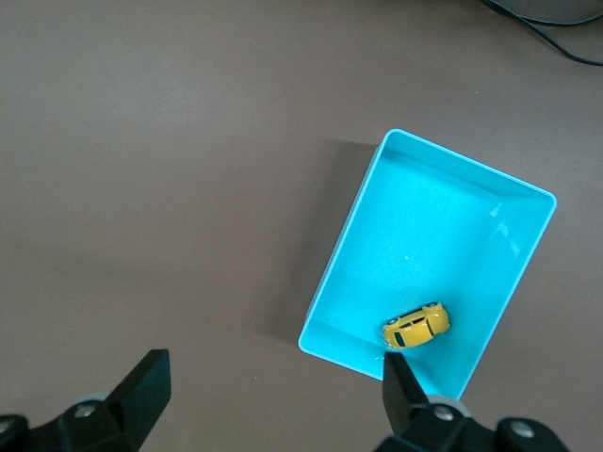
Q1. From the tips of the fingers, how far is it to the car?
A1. 43.6 centimeters

